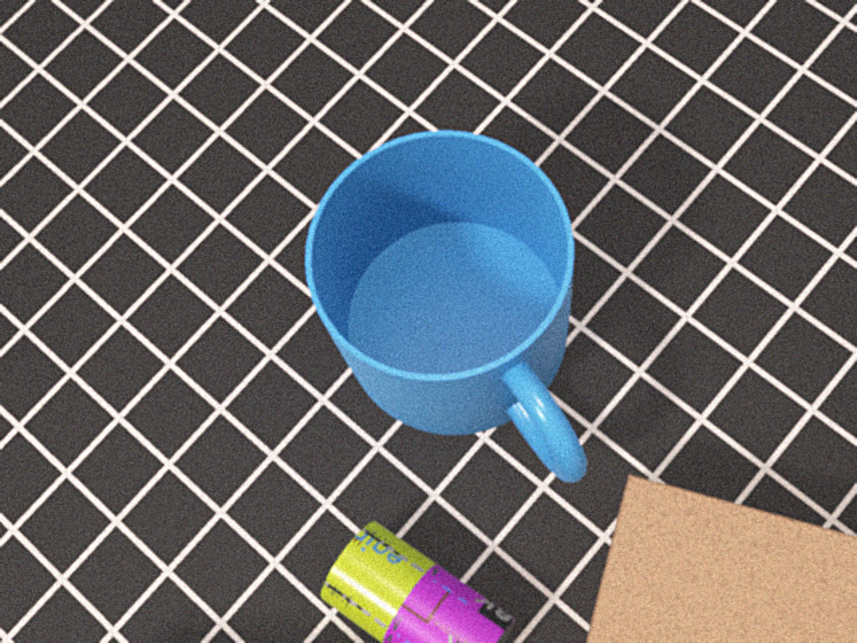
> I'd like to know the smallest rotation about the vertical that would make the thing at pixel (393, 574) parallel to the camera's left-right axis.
35 degrees
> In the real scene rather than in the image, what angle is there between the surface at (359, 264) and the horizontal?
88 degrees
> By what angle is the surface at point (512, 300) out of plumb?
90 degrees
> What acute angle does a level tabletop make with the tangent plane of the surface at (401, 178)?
90 degrees
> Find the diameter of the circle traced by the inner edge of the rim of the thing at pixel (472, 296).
9 centimetres
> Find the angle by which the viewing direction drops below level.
70 degrees
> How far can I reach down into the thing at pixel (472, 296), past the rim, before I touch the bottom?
7 centimetres
